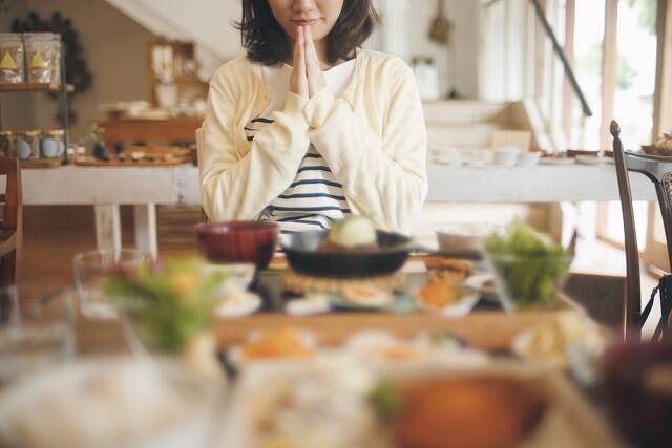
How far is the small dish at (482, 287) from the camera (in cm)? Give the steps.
Edge pixels: (467, 278), (499, 300)
True size ≈ 5.9 cm
Apparent size = √((499 − 467)² + (300 − 278)²) = 39 px
Focal length ≈ 640 px
Distance = focal length × true size / apparent size = 640 × 5.9 / 39 = 96.8 cm
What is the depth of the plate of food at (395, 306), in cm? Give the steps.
Edge pixels: (330, 301), (414, 301)
True size ≈ 11.3 cm
Apparent size = 414 − 330 = 84 px
Distance = focal length × true size / apparent size = 640 × 11.3 / 84 = 86.1 cm
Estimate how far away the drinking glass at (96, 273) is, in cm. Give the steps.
Edge pixels: (72, 259), (150, 259)
True size ≈ 11.3 cm
Apparent size = 150 − 72 = 78 px
Distance = focal length × true size / apparent size = 640 × 11.3 / 78 = 92.7 cm
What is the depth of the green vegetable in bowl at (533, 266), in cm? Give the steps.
Edge pixels: (482, 255), (574, 255)
True size ≈ 11.5 cm
Apparent size = 574 − 482 = 92 px
Distance = focal length × true size / apparent size = 640 × 11.5 / 92 = 80.0 cm
